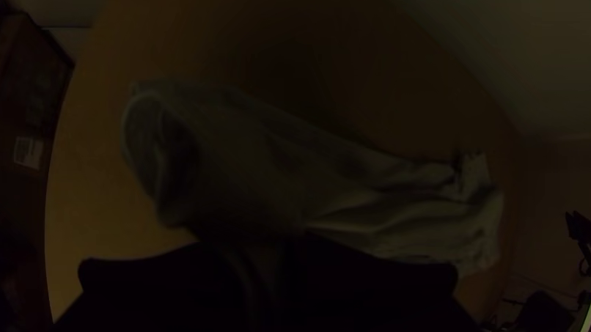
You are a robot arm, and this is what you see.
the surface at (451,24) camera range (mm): 358
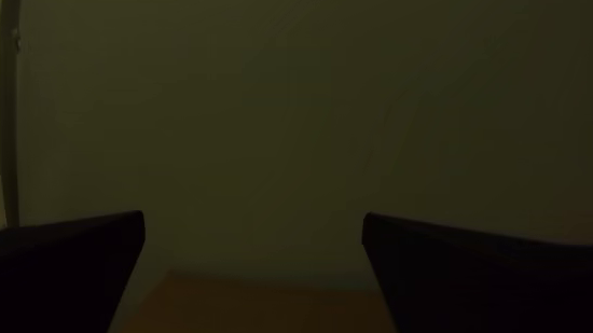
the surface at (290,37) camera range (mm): 518
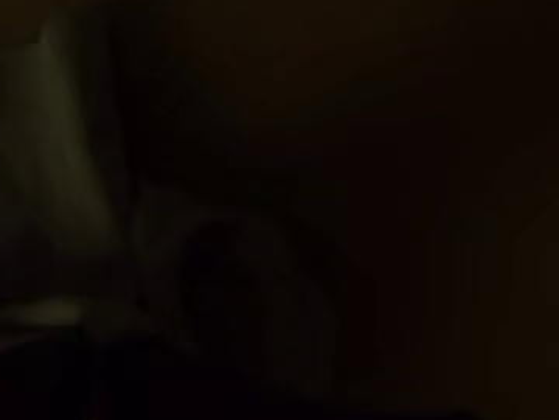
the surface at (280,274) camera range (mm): 131
